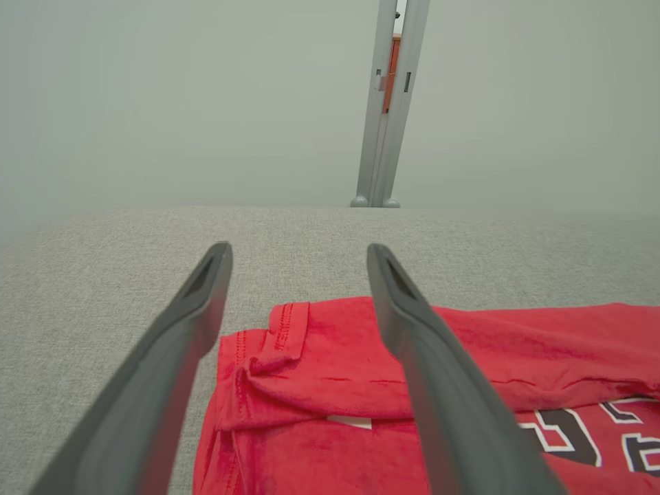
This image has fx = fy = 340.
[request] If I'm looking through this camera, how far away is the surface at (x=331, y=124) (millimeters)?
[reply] 676
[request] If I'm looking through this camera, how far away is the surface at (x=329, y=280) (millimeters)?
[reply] 302
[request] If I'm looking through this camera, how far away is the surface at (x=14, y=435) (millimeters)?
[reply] 170
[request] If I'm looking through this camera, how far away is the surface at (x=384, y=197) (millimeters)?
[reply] 776
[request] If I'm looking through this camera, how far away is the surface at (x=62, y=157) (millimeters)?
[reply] 637
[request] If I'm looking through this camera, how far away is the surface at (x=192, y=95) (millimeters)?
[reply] 610
